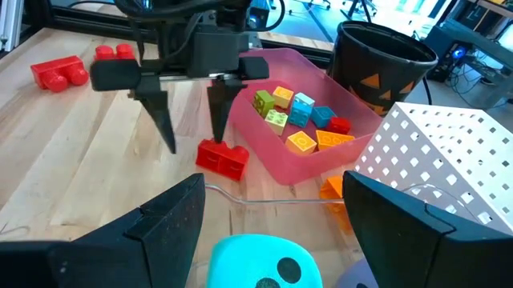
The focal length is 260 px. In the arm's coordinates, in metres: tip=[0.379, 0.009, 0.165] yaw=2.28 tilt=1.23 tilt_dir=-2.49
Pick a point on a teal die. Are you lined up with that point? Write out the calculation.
Teal die: at (256, 260)
Spot straight below the gripper: (249, 280)
Offset right in the picture ≈ 0.005 m
Offset up in the picture ≈ 0.014 m
Picture right, in the arm's axes = (cos(yaw), sin(yaw)) = (cos(2.28), sin(2.28)) = (-0.651, 0.759)
Picture up, in the arm's axes = (-sin(yaw), cos(yaw)) = (-0.759, -0.651)
Move = offset right × picture right + offset up × picture up = 0.005 × (-0.651, 0.759) + 0.014 × (-0.759, -0.651) = (-0.014, -0.005) m
Target = tip + move = (0.379, 0.009) + (-0.014, -0.005) = (0.365, 0.004) m
Length of the move = √((-0.014)² + (-0.005)²) = 0.015 m
Lined up (within 0.02 m)? 0.015 < 0.02, so yes
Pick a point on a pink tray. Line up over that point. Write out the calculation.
Pink tray: at (276, 163)
Spot straight below the gripper: (249, 280)
Offset right in the picture ≈ 0.039 m
Offset up in the picture ≈ 0.165 m
Picture right, in the arm's axes = (cos(yaw), sin(yaw)) = (cos(2.28), sin(2.28)) = (-0.651, 0.759)
Picture up, in the arm's axes = (-sin(yaw), cos(yaw)) = (-0.759, -0.651)
Move = offset right × picture right + offset up × picture up = 0.039 × (-0.651, 0.759) + 0.165 × (-0.759, -0.651) = (-0.151, -0.078) m
Target = tip + move = (0.379, 0.009) + (-0.151, -0.078) = (0.228, -0.069) m
Length of the move = √((-0.151)² + (-0.078)²) = 0.170 m
Lined up to begin with (within 0.02 m)? 0.170 ≥ 0.02, so no
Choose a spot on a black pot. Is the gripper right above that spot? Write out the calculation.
Black pot: at (385, 68)
Spot straight below the gripper: (249, 280)
Offset right in the picture ≈ 0.206 m
Offset up in the picture ≈ 0.317 m
Picture right, in the arm's axes = (cos(yaw), sin(yaw)) = (cos(2.28), sin(2.28)) = (-0.651, 0.759)
Picture up, in the arm's axes = (-sin(yaw), cos(yaw)) = (-0.759, -0.651)
Move = offset right × picture right + offset up × picture up = 0.206 × (-0.651, 0.759) + 0.317 × (-0.759, -0.651) = (-0.375, -0.050) m
Target = tip + move = (0.379, 0.009) + (-0.375, -0.050) = (0.004, -0.041) m
Length of the move = √((-0.375)² + (-0.050)²) = 0.378 m
Lined up (within 0.02 m)? 0.378 ≥ 0.02, so no
